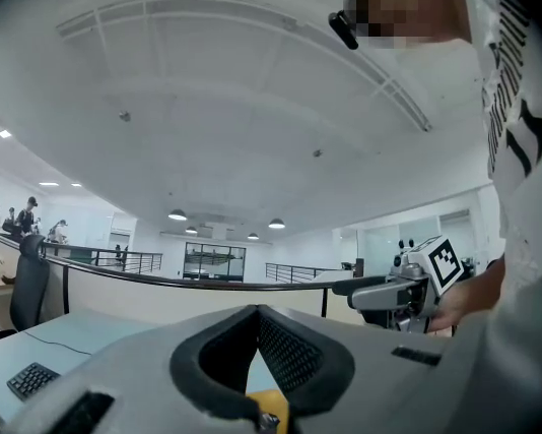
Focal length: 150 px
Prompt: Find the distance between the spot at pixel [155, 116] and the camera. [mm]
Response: 2119

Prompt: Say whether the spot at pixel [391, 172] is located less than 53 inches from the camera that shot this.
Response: No

